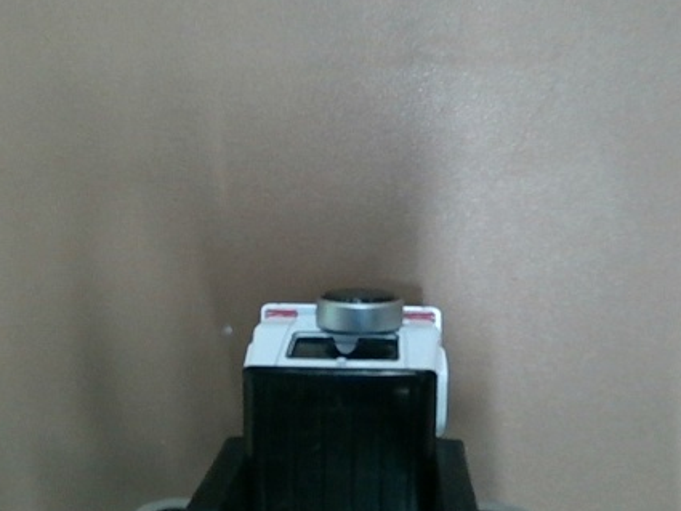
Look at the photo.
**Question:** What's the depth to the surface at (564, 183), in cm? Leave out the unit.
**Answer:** 19

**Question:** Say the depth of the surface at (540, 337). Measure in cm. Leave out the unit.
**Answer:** 19

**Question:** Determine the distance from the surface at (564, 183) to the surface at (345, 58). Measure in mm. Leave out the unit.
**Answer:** 78

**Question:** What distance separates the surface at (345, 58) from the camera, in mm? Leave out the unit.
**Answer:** 186

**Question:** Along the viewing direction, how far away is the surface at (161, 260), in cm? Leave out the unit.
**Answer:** 20

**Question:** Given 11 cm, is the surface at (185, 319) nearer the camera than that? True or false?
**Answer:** false

